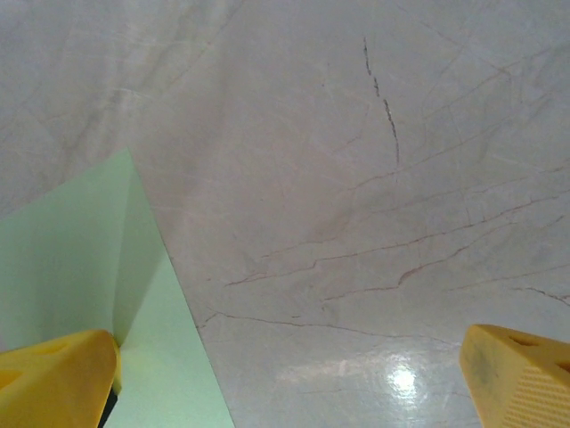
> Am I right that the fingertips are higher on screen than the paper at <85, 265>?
No.
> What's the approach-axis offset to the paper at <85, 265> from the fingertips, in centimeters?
Along where the gripper points, the separation between its tips and the paper at <85, 265> is 10.7 centimeters.
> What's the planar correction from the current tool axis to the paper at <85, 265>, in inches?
The alignment correction needed for the paper at <85, 265> in the gripper's frame is 4.7 inches to the left and 1.9 inches down.
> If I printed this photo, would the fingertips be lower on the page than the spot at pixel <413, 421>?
No.
